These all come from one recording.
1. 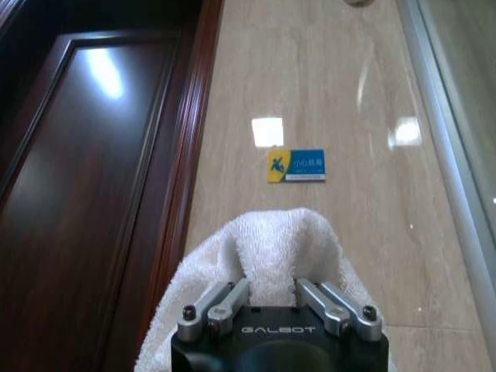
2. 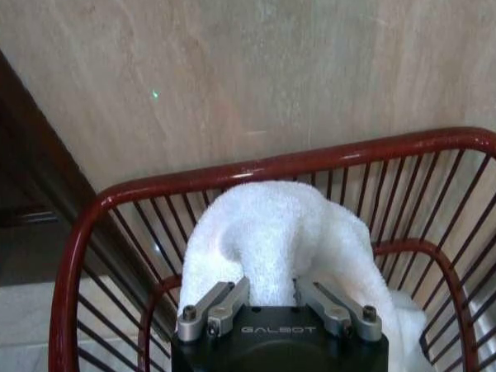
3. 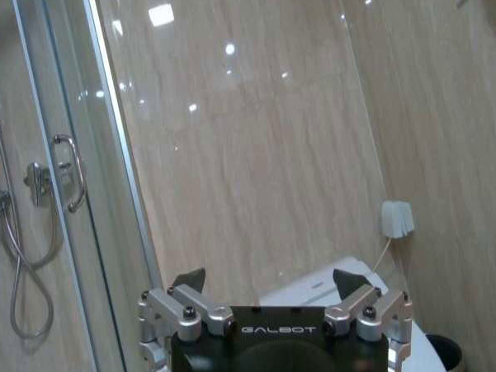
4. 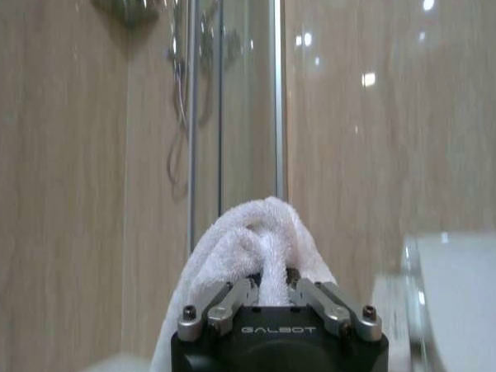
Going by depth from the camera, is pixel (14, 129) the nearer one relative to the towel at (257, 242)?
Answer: No
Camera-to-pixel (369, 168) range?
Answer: 34.6 inches
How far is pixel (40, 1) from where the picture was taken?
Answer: 42.9 inches
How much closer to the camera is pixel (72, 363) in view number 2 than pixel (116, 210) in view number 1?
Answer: 19.9 inches
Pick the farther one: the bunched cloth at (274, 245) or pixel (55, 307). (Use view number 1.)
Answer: Pixel (55, 307)
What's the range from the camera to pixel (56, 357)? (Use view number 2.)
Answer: 7.5 inches
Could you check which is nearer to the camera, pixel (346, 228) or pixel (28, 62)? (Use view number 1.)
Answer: Pixel (346, 228)
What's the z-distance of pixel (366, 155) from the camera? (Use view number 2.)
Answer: 9.1 inches
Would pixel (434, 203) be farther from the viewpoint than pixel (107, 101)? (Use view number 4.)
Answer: No
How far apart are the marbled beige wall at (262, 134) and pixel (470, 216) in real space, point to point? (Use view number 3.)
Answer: 31.9 inches
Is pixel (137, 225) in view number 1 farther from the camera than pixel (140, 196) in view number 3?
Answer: No
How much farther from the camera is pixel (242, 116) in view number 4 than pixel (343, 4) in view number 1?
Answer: 14.2 inches
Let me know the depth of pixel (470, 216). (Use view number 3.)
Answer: 33.5 inches
